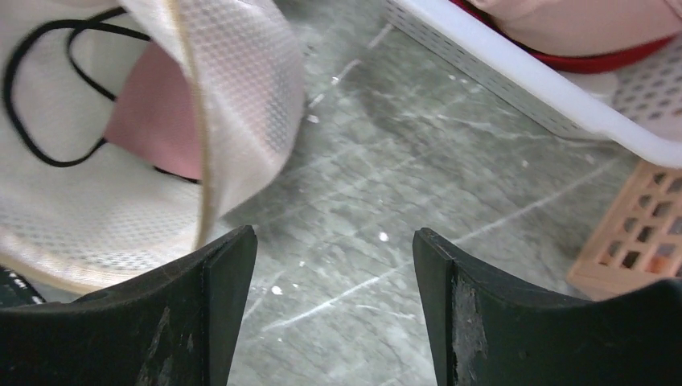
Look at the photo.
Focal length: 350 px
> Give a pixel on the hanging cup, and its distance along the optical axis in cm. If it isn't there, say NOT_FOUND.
NOT_FOUND
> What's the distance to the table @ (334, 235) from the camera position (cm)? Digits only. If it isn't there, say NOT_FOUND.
28.0
